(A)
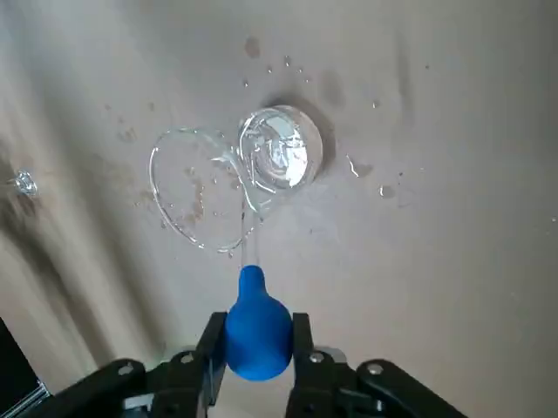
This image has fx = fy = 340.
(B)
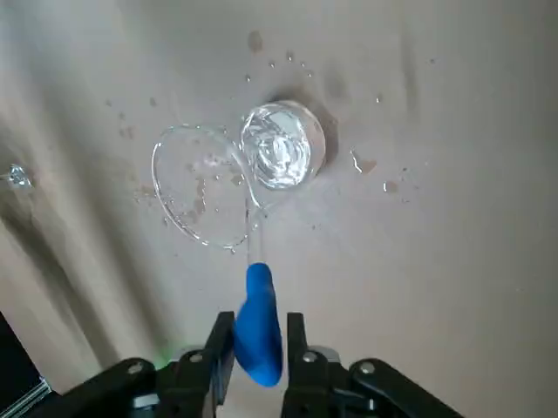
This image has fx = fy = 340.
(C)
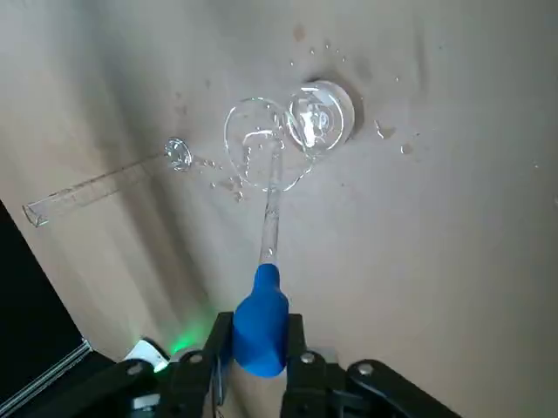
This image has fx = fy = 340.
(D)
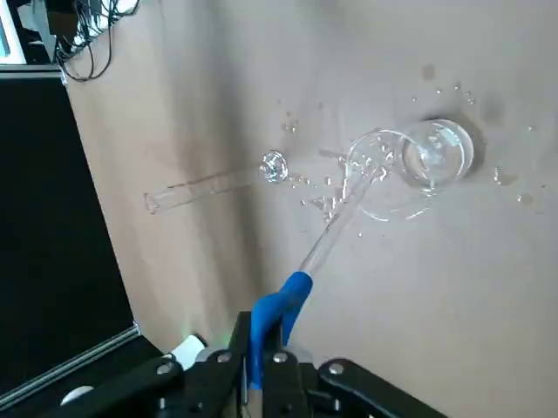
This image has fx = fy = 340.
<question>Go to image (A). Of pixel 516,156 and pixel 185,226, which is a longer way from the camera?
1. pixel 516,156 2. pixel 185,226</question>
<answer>2</answer>
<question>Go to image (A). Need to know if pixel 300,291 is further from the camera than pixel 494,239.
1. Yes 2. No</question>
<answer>1</answer>
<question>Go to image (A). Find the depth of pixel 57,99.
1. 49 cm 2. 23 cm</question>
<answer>1</answer>
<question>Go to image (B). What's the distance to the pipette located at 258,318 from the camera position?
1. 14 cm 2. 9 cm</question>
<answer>1</answer>
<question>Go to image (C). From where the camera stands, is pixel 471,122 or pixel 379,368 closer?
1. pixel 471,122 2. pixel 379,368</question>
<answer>2</answer>
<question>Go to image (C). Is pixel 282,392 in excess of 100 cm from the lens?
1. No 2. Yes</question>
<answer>1</answer>
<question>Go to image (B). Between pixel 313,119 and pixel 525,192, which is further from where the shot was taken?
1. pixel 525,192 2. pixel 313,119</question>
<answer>2</answer>
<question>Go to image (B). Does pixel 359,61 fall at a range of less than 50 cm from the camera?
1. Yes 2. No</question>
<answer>1</answer>
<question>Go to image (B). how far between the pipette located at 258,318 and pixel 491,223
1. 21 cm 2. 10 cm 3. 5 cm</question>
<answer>1</answer>
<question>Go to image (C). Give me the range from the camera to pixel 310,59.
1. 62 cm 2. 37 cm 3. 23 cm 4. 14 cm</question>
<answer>2</answer>
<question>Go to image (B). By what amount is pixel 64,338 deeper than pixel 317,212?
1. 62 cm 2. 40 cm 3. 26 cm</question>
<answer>1</answer>
